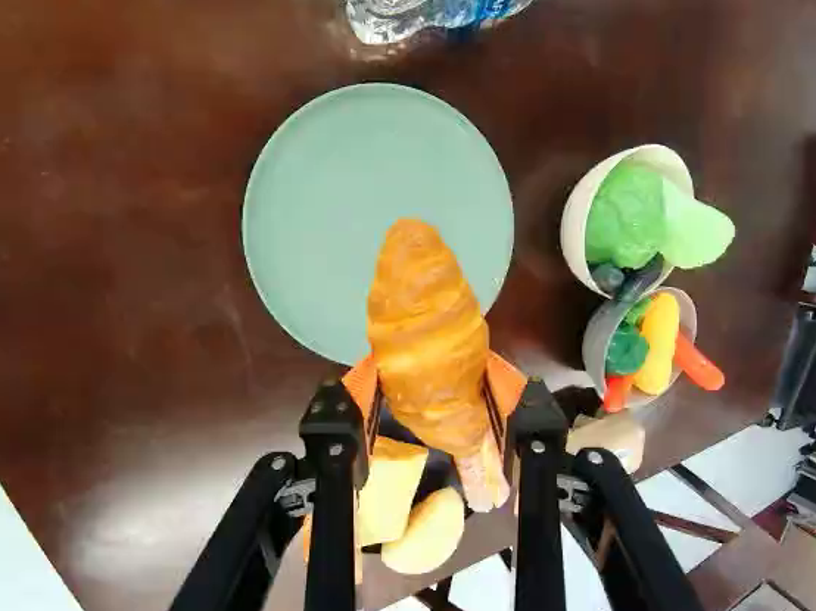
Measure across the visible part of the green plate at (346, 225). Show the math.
Physical span ≈ 24.5 cm
Opposite edges: (248, 264), (500, 165)
Span in the image = √((500 - 248)² + (264 - 165)²) = 271 px
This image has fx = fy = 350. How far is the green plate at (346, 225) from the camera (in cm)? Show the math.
Depth = focal length × physical span / span in the image = 350 × 24.5 / 271 = 31.6 cm
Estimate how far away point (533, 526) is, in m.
0.101
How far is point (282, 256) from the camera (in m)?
0.300
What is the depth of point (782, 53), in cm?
48.1
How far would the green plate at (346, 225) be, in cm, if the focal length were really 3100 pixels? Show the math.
Depth = focal length × physical span / span in the image = 3100 × 24.5 / 271 = 280.3 cm
